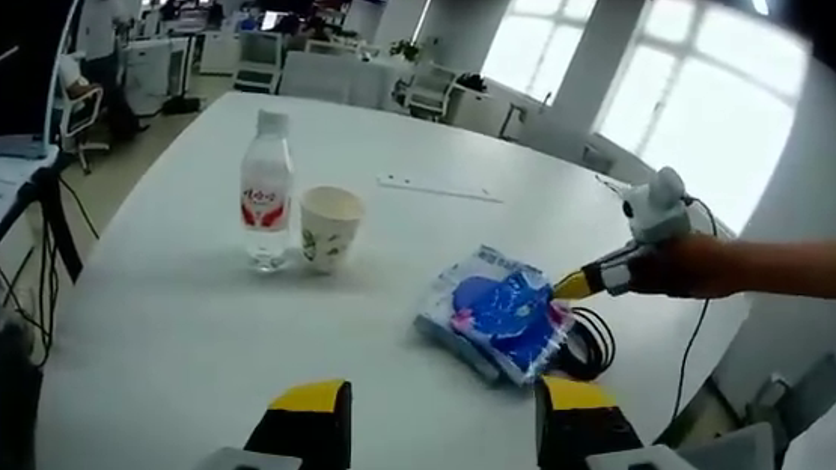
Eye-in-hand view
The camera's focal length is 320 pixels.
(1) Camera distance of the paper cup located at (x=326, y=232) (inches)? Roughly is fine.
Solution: 12 in.
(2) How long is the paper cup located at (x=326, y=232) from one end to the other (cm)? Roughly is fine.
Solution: 9 cm.
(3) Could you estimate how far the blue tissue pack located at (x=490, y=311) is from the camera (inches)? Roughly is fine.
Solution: 14 in.
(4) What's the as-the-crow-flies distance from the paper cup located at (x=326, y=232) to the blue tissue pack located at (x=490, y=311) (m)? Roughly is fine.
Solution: 0.20 m.
